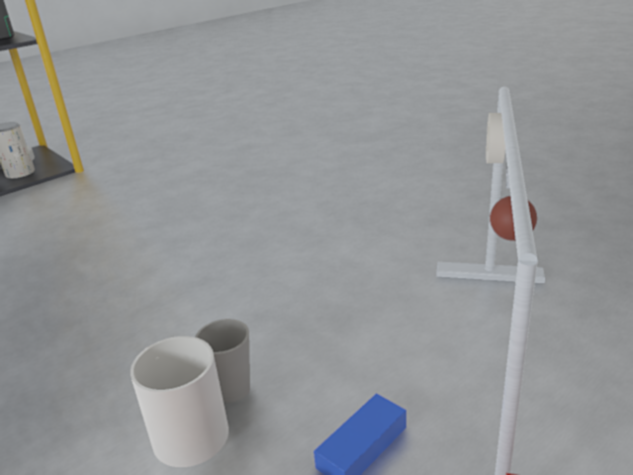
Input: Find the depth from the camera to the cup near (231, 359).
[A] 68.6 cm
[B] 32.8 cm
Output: [A] 68.6 cm
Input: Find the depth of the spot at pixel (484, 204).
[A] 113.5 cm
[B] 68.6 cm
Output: [A] 113.5 cm
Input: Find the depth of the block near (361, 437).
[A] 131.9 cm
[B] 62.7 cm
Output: [B] 62.7 cm
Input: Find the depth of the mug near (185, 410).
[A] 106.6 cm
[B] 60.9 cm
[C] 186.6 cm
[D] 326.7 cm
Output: [B] 60.9 cm
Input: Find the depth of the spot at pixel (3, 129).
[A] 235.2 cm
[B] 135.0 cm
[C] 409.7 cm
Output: [B] 135.0 cm
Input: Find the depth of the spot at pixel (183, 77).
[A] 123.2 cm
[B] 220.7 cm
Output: [B] 220.7 cm
